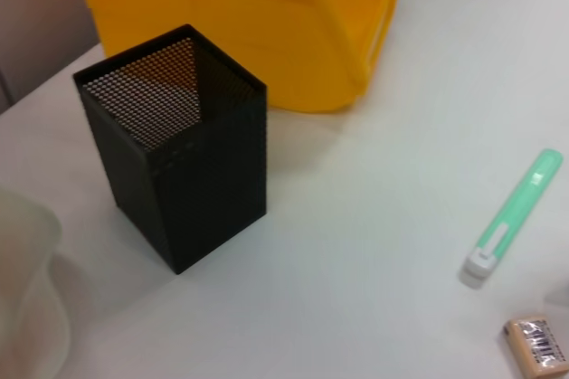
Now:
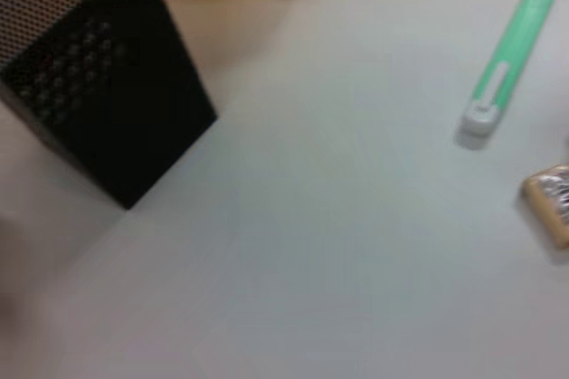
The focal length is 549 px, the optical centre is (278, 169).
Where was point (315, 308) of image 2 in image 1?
out of view
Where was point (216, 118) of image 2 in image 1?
[265, 213]
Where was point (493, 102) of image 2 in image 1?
[492, 253]
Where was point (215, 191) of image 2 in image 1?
[255, 273]
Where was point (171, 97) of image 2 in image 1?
[242, 191]
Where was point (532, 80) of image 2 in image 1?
[524, 241]
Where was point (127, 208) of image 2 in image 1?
[177, 273]
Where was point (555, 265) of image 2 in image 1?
out of view
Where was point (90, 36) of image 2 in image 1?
[210, 138]
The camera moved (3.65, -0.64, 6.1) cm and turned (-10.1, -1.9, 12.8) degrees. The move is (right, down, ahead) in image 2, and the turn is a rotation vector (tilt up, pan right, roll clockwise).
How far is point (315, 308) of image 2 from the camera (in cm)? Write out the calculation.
Match in image 1: out of view, so can't triangulate
Depth ~ 24.0 cm
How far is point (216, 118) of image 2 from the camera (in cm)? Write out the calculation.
Match in image 1: (265, 213)
Lens distortion: small
With the camera's turn undone = (265, 213) rotated by (10.1, 1.9, -12.8) degrees = (282, 117)
Parallax in x = 282 - 216 = 66 px
Pixels from centre = 282 - 278 = 4 px
Depth = (focal length * move right - pixels from centre * move ahead) / parallax = (549 * 3.65 - 4 * 6.1) / 66 = (2003.85 - 24.4) / 66 = 1979.45 / 66 = 30.0 cm
